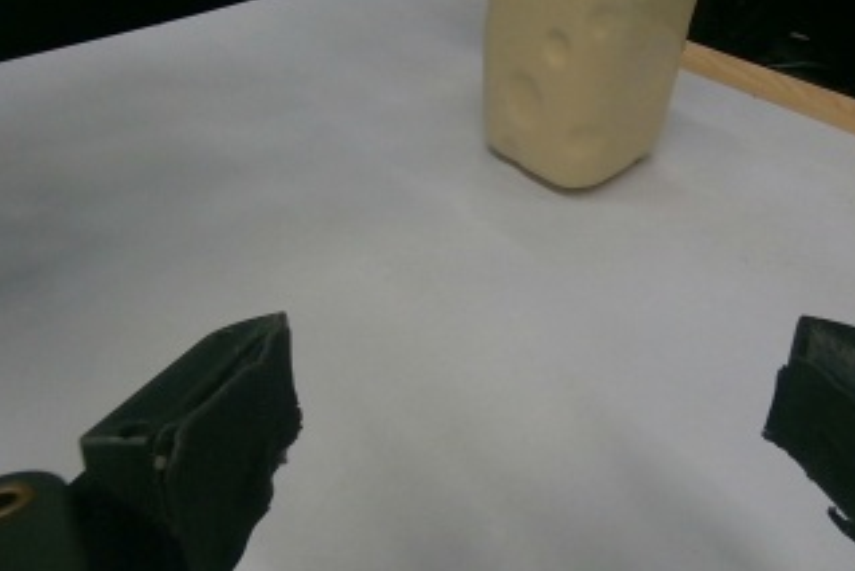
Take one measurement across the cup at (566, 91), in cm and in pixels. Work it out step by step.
True size ≈ 9.9 cm
Edges: (483, 91), (671, 91)
Size in pixels = 671 − 483 = 188 px
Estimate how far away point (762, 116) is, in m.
0.379
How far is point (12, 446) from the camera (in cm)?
21.0
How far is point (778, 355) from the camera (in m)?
0.242
